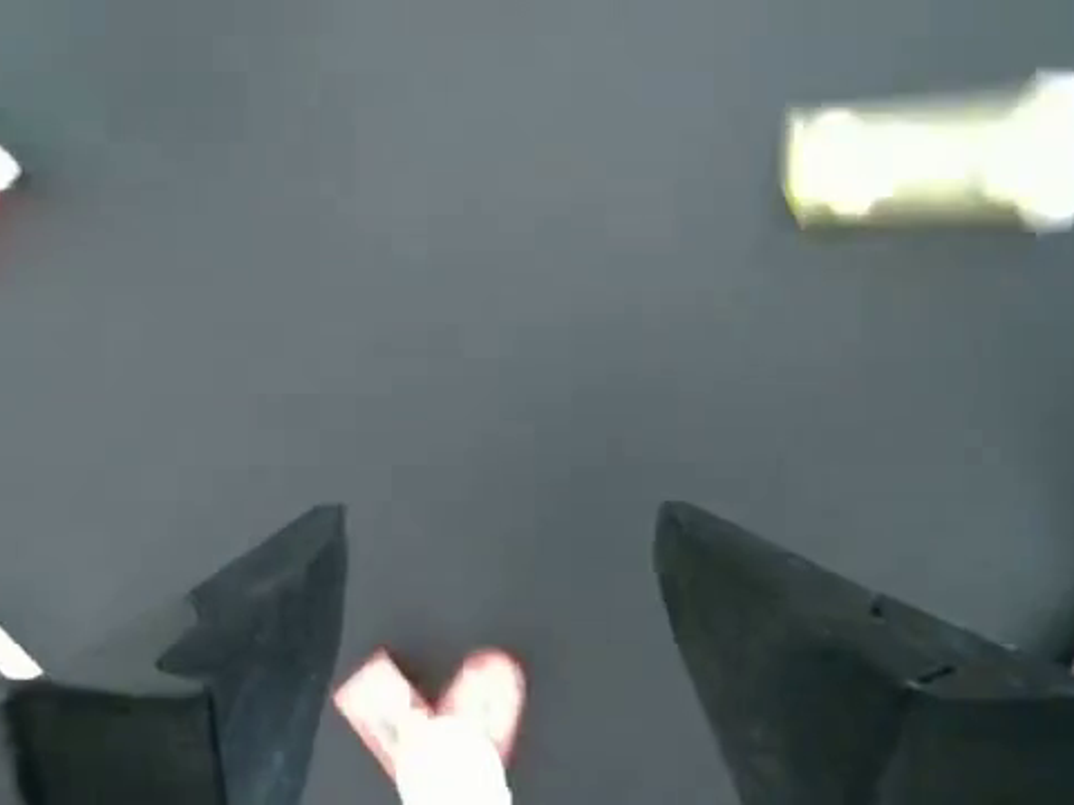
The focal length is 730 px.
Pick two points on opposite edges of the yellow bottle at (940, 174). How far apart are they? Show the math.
Physical size ≈ 3.6 cm
Edges: (940, 95), (940, 226)
Size in pixels = 226 - 95 = 131 px
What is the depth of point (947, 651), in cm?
6.1
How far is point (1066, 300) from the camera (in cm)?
19.3
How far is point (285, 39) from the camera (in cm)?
24.5
